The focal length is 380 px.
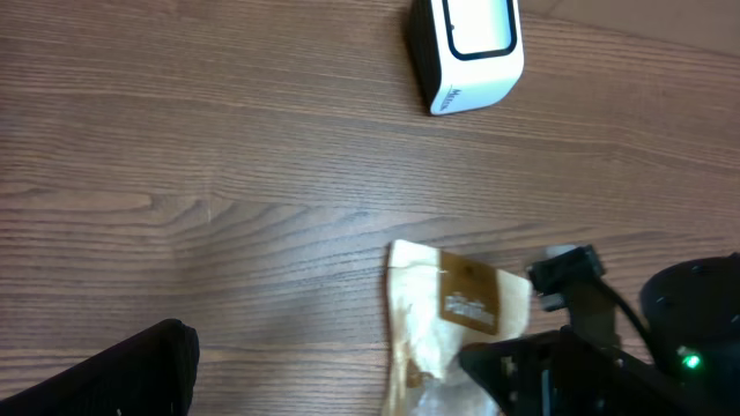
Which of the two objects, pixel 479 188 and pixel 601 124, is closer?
pixel 479 188

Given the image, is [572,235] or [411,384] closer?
[411,384]

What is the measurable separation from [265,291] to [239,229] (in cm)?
5.8

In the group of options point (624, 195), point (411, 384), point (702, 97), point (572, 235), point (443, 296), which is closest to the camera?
point (411, 384)

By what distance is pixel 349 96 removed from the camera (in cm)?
37.3

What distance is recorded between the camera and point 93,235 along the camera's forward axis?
0.297 metres

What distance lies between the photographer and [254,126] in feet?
1.130

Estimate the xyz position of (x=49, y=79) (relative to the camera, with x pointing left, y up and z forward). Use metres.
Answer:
(0.269, 0.109, 0.310)

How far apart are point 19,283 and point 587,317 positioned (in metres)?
0.401

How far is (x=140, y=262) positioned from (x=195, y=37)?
8.24 inches

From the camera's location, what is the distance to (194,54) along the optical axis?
13.51 inches

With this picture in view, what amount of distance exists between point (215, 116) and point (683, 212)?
0.540 m

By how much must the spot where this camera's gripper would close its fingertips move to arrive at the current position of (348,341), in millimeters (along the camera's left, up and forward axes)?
(20, -83, 235)

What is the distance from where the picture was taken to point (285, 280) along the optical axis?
0.326 meters

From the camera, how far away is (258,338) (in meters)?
0.313

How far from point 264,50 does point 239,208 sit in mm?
156

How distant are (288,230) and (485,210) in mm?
198

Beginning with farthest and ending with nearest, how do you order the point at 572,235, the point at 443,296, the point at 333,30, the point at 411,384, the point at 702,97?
the point at 702,97, the point at 572,235, the point at 333,30, the point at 443,296, the point at 411,384

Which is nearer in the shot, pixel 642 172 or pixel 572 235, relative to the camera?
pixel 572 235

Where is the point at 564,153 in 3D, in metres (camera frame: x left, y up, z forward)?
(-0.219, 0.064, 0.425)

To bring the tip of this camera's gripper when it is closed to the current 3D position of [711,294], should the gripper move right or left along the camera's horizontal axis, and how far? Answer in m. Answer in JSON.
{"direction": "right", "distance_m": 0.152}

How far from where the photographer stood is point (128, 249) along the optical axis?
301mm

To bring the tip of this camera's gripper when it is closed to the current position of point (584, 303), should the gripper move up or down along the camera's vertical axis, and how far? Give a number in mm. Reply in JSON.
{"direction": "down", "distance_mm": 25}

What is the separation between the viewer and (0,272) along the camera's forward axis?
27.8 cm

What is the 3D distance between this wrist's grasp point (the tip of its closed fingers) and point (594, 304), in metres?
0.199

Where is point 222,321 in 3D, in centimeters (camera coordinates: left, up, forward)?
(12.3, -9.3, 30.8)

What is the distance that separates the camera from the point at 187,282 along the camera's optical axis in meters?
0.307
